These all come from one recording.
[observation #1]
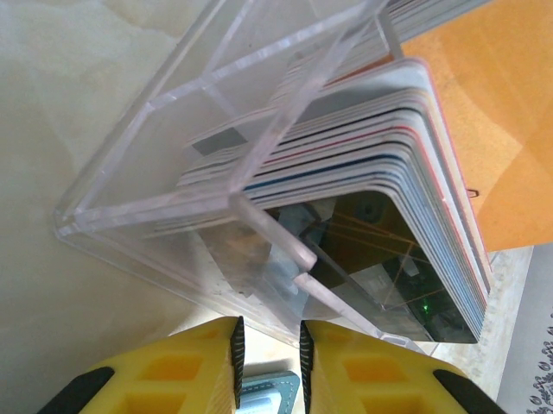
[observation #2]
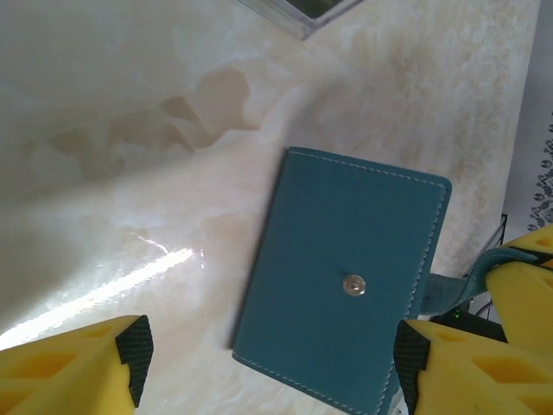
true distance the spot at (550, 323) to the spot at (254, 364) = 5in
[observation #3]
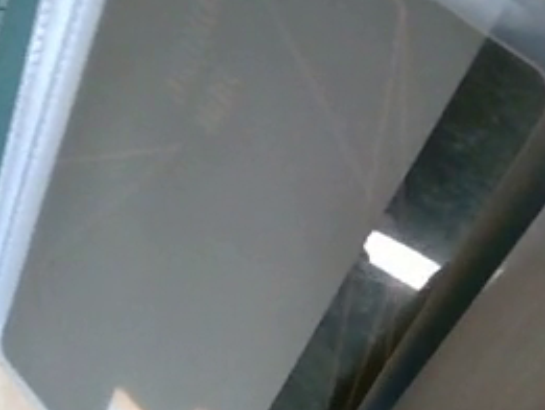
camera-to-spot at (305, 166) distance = 4in
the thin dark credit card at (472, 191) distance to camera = 3in
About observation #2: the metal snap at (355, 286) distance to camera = 6in
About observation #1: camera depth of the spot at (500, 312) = 17in
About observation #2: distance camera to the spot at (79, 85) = 4in
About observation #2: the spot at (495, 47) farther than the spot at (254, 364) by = 8in
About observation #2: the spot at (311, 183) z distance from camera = 6in
